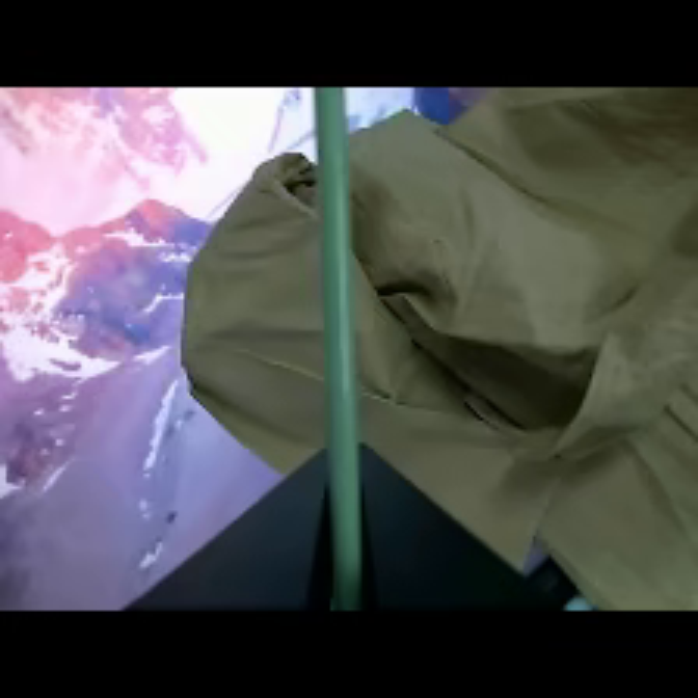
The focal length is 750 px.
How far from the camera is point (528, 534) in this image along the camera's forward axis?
1.604 ft

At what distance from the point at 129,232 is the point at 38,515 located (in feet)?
0.636

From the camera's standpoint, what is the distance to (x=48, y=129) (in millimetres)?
488

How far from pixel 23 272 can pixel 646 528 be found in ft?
1.445

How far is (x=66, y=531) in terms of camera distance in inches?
19.17

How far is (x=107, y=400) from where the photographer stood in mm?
489

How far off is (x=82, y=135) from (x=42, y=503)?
0.793 ft

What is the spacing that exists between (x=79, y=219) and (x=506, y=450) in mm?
320

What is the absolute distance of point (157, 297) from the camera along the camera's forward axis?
0.489 m

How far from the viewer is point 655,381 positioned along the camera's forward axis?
0.370m

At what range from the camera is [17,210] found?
1.594 ft

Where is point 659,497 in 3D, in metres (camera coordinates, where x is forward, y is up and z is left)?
(0.493, -0.090, -0.220)

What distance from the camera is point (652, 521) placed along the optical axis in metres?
0.493

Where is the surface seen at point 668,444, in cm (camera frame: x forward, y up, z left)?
(49.3, -5.5, -22.6)

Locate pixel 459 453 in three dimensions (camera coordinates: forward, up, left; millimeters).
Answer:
(487, -60, -87)

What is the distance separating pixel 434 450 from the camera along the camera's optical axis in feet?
1.591

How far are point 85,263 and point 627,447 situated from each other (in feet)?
1.233

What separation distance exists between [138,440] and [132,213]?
149 millimetres
